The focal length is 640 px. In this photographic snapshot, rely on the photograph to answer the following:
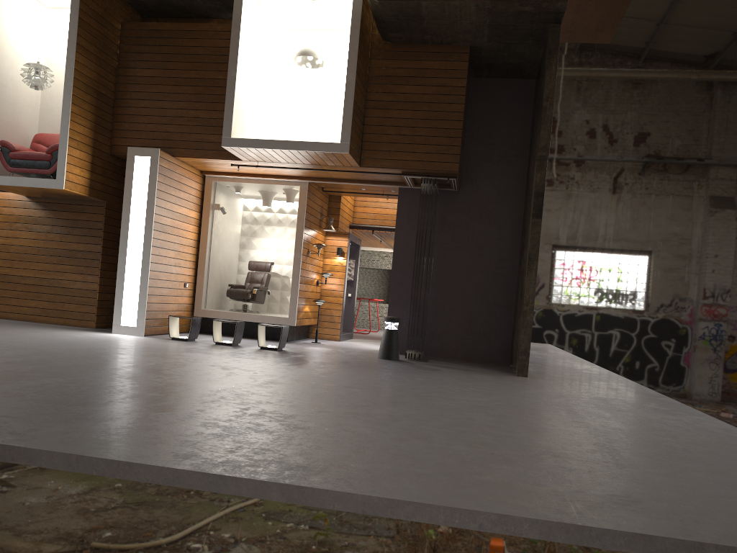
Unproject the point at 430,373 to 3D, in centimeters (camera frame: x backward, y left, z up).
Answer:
(-869, -84, -88)

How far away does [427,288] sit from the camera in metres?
10.6

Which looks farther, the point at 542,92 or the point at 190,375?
the point at 542,92

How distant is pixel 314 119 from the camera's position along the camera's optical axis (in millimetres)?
11291

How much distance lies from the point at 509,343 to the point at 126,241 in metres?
6.78

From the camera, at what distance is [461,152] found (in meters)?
10.6

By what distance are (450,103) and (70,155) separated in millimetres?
6070

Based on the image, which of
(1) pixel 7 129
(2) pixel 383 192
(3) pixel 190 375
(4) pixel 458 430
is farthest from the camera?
(2) pixel 383 192

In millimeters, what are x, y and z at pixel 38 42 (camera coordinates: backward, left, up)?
(-11180, 5787, 4655)

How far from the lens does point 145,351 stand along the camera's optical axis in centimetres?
831

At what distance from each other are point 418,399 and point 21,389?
134 inches

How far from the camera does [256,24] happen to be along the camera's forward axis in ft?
34.0

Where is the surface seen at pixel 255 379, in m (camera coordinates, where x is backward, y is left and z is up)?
(-6.53, 1.15, -0.73)

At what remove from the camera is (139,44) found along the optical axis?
11.0m

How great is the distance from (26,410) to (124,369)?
229 centimetres

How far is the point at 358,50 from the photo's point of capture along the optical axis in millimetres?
9518

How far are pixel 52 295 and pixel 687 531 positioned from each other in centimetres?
1101

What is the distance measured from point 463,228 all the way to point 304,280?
3154mm

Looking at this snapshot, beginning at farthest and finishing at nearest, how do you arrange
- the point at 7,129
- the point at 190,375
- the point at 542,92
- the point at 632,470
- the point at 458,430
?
1. the point at 7,129
2. the point at 542,92
3. the point at 190,375
4. the point at 458,430
5. the point at 632,470

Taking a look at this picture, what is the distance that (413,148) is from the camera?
1021 cm

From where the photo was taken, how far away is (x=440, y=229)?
1154 centimetres

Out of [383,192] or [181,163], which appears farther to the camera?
[383,192]

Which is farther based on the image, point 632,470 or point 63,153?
point 63,153
